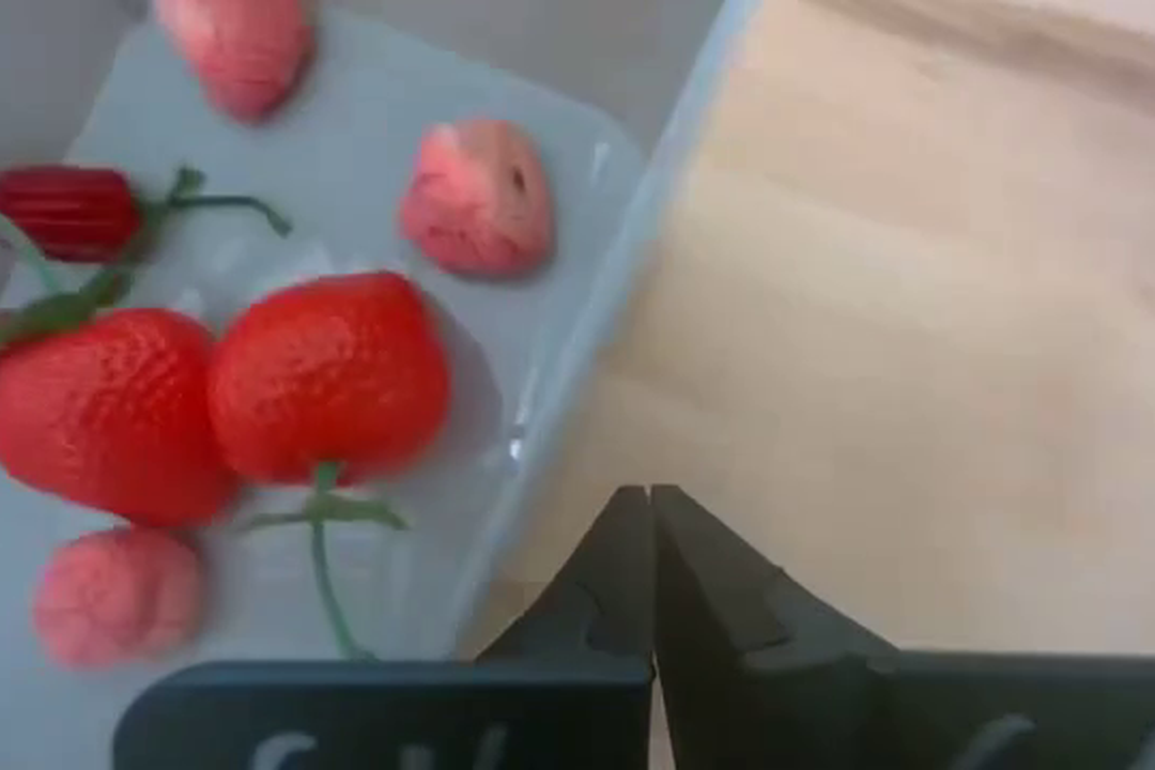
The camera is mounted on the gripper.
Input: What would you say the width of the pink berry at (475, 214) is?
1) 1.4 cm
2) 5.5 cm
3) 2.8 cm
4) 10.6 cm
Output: 3
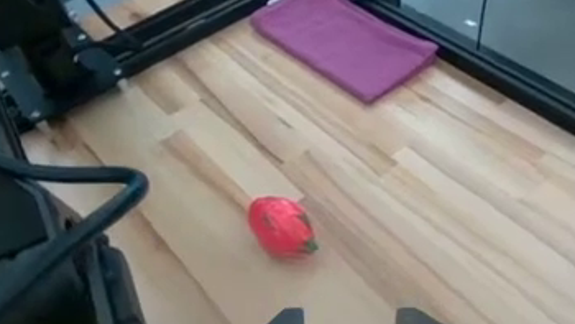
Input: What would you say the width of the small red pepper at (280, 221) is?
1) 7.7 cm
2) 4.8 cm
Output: 2
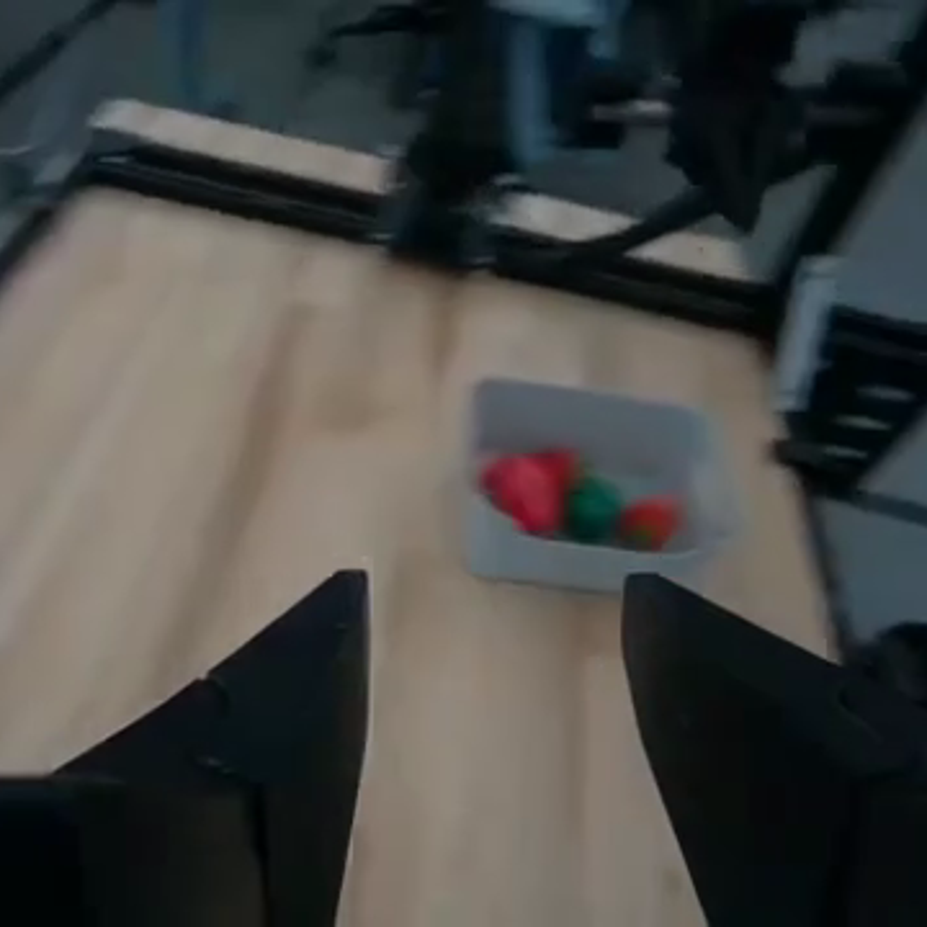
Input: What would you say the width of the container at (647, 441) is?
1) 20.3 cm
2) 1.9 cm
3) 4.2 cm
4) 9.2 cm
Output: 1
